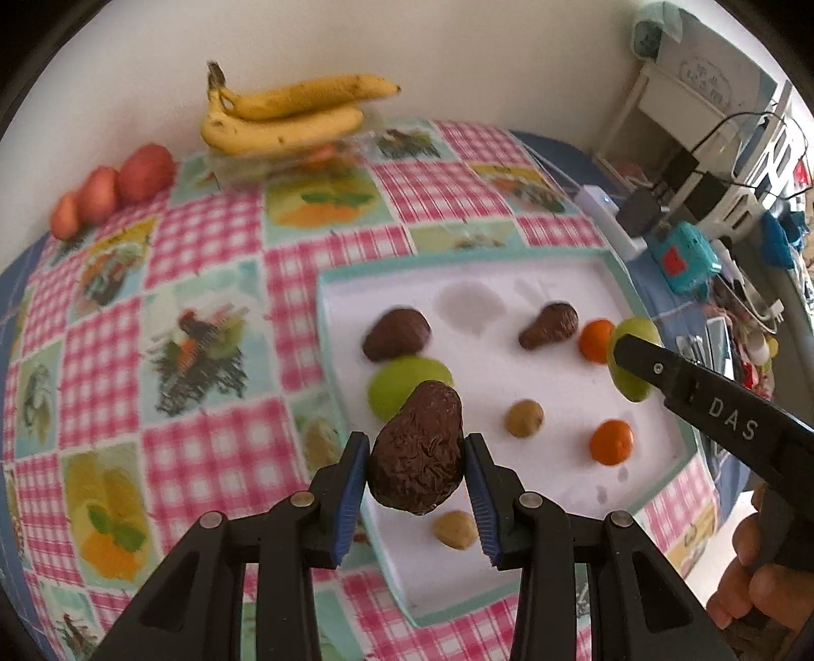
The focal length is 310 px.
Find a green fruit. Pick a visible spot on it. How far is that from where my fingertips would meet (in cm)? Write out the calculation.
Where the fingertips would meet: pixel (411, 438), depth ≈ 13.1 cm
Green fruit: pixel (397, 380), depth ≈ 17.5 cm
Forward = object depth - fingertip depth = 17.5 - 13.1 = 4.4 cm
Right of the fingertips ≈ -0.8 cm
Down from the fingertips ≈ -2.2 cm
Straight-line distance = √(forward² + right² + down²) = √(4.4² + (-0.8)² + (-2.2)²) = 5.0 cm
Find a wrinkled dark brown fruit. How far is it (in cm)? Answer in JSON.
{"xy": [416, 457], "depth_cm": 10.2}
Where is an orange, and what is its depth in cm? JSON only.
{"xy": [611, 441], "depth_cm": 18.7}
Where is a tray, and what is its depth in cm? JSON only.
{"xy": [436, 583], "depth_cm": 15.9}
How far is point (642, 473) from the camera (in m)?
0.21
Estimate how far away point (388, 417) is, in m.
0.18
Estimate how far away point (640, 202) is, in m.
0.27
